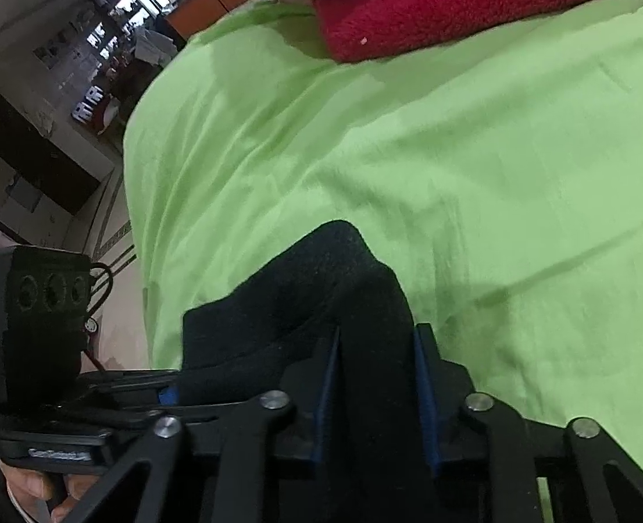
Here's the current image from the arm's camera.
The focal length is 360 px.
How far is point (589, 29) from where the picture was taken? No need to be exact. 13 cm
What distance is point (577, 105) from the camera at? No need to be exact. 13 cm
Report the depth value at point (88, 153). No need to be exact. 308 cm
Depth check: is point (185, 75) in front of point (492, 241) from the camera's point of view? Write 1 for yes and 0 for no. 0
From the camera, how far is point (442, 406)? No need to be exact. 8 cm
distance camera point (596, 27)
No need to be exact. 13 cm
